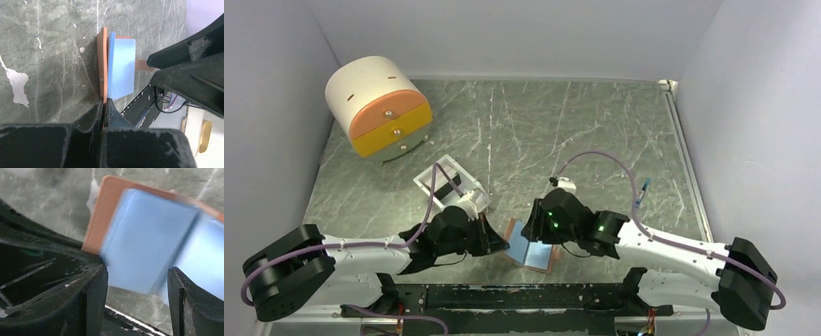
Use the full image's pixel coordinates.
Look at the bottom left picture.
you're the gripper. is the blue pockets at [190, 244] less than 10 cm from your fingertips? Yes
